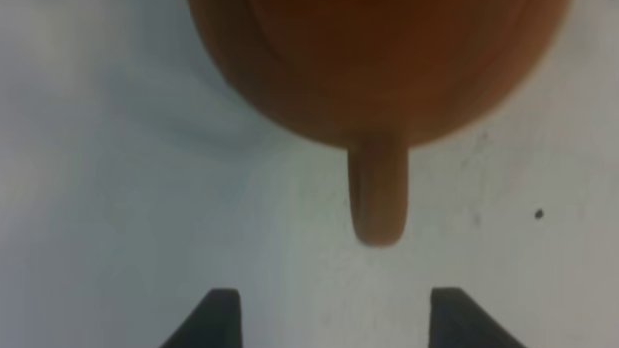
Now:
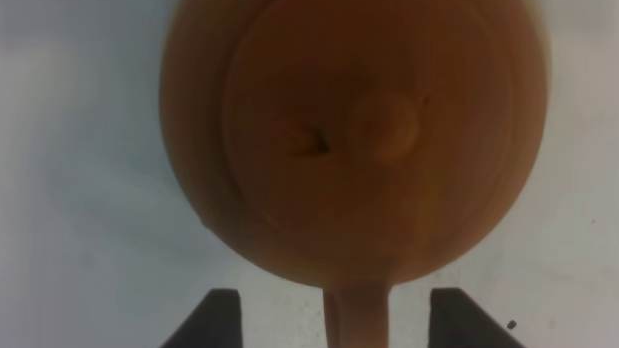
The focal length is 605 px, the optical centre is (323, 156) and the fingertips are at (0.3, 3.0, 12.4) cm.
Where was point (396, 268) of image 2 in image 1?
[414, 117]
